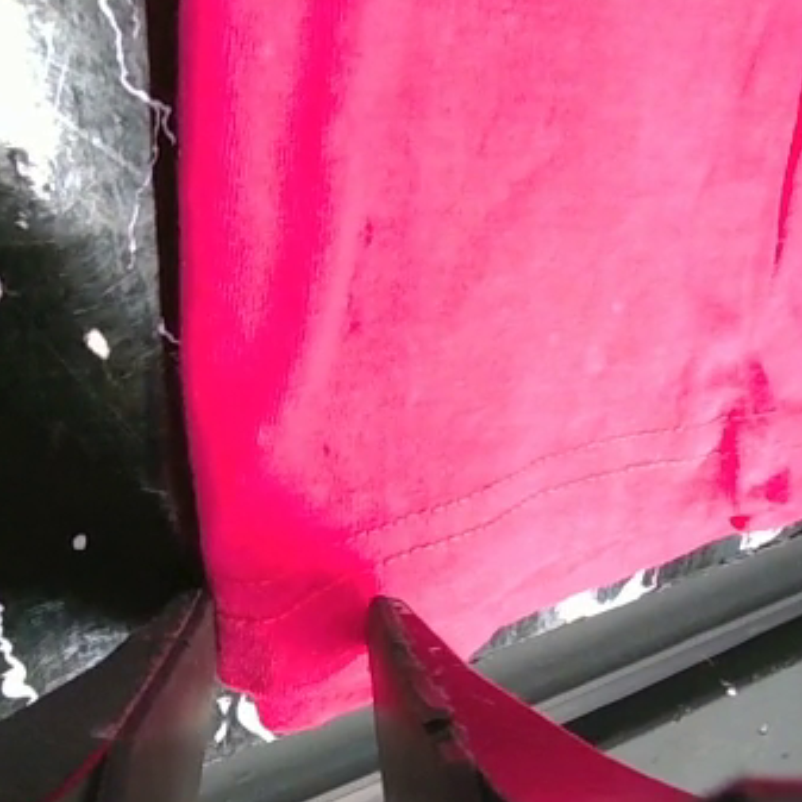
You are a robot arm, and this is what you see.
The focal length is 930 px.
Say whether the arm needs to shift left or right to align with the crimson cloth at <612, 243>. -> right
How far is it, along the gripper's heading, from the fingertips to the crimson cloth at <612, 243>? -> 4.7cm
